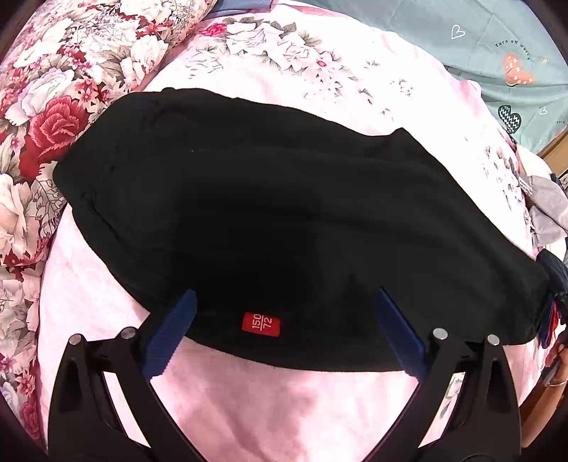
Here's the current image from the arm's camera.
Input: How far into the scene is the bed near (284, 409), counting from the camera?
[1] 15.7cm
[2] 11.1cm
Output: [2]
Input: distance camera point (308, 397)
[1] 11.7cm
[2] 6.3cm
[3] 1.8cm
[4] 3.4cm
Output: [1]
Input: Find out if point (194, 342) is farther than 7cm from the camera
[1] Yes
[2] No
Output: [1]
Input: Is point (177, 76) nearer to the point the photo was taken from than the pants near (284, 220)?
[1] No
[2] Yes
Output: [1]
